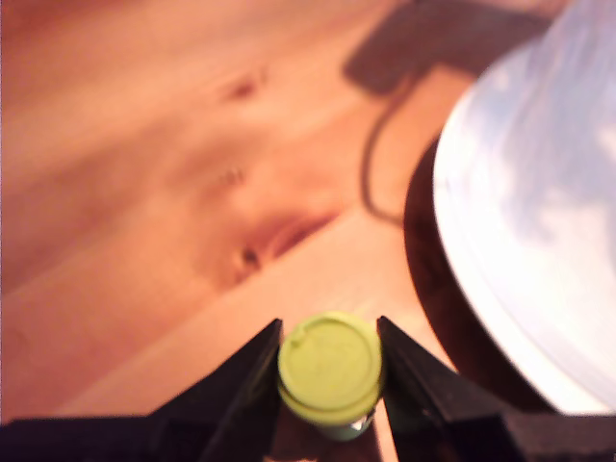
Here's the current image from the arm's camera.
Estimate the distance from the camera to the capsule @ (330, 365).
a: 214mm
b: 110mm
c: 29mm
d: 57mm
b
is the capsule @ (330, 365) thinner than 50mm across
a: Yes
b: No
a
